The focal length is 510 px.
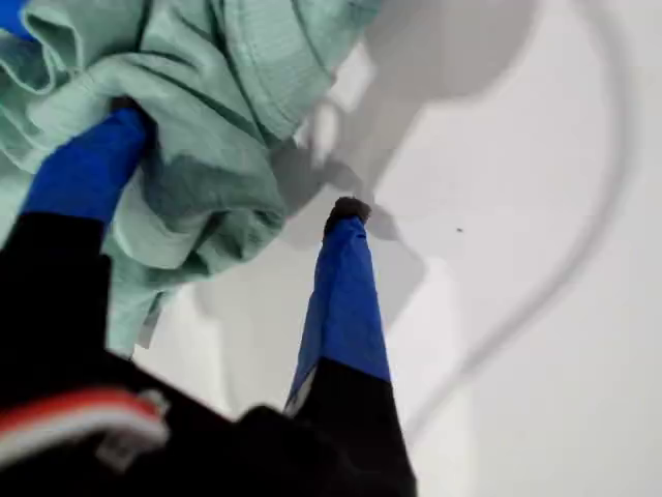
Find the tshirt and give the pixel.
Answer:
(198, 114)

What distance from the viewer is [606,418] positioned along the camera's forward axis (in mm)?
188

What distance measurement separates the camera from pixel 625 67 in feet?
0.467

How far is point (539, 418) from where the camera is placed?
19.0 centimetres

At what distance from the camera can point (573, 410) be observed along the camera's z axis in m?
0.189

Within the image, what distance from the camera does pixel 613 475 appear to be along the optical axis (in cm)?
19.2

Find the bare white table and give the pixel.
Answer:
(518, 206)
